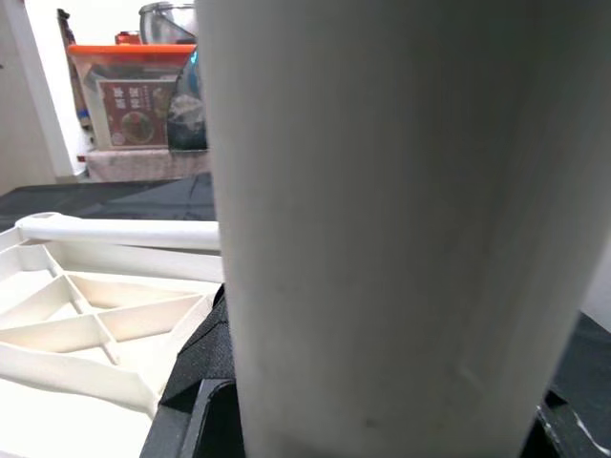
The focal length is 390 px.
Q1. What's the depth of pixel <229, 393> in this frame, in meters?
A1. 0.066 m

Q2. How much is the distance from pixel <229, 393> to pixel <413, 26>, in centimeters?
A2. 6.1 cm

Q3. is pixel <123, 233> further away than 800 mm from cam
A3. no

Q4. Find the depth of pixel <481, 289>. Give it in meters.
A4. 0.048 m

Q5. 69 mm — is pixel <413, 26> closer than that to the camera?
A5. yes

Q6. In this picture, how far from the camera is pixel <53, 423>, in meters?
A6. 0.243 m

